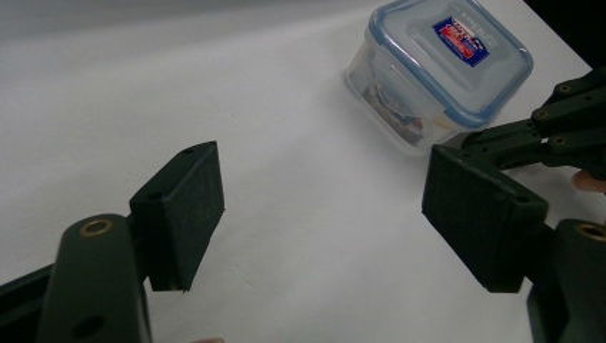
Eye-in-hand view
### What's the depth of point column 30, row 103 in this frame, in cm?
13.9 cm

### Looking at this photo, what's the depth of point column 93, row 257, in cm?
6.1 cm

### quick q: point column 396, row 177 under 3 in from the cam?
no

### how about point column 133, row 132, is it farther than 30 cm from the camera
no

